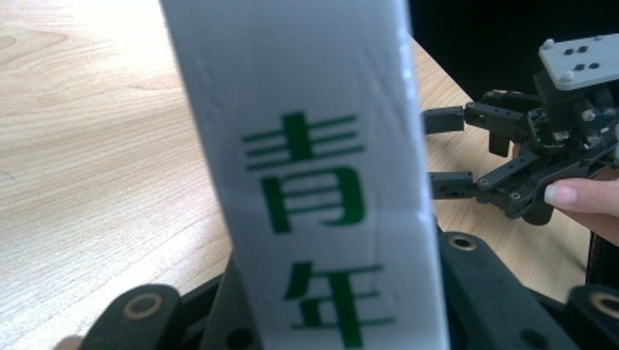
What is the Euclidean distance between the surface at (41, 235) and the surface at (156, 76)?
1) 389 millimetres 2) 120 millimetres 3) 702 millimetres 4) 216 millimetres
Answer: 2) 120 millimetres
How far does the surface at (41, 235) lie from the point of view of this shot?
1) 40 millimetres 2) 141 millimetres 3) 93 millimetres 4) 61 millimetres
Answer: 2) 141 millimetres
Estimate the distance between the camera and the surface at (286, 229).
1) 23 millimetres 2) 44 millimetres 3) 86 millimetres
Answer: 2) 44 millimetres
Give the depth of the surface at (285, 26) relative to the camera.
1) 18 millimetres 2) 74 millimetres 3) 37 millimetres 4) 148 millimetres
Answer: 3) 37 millimetres
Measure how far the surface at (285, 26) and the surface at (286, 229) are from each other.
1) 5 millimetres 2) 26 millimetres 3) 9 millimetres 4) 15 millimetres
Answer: 2) 26 millimetres
